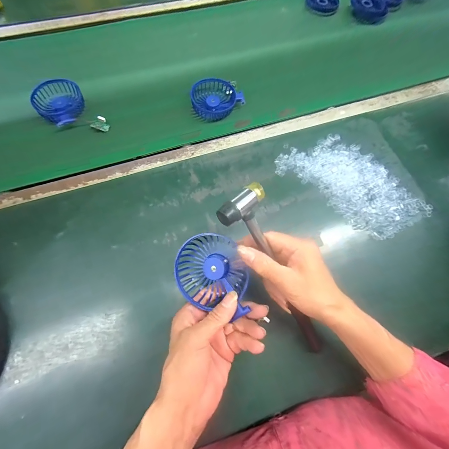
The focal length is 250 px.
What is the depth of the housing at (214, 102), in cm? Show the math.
Edges: (190, 100), (245, 100)
Physical span ≈ 11.0 cm
Span in the image = 245 − 190 = 55 px
Depth = focal length × physical span / span in the image = 250 × 11.0 / 55 = 50.0 cm
